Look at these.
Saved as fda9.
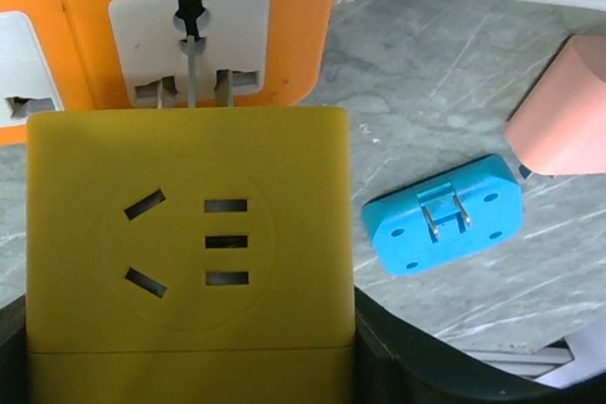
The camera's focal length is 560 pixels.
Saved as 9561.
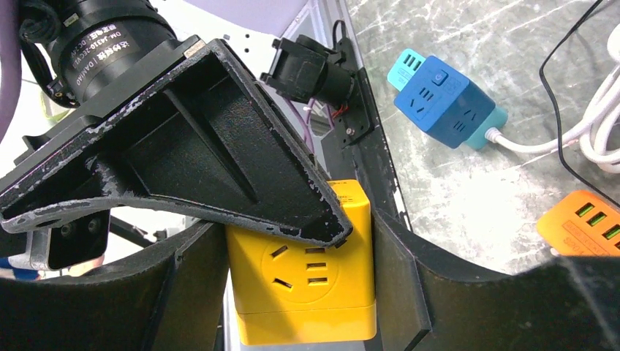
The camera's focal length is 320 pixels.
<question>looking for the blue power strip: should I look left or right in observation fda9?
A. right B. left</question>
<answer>A. right</answer>
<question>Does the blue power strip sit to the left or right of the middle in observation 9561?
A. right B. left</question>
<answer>A. right</answer>
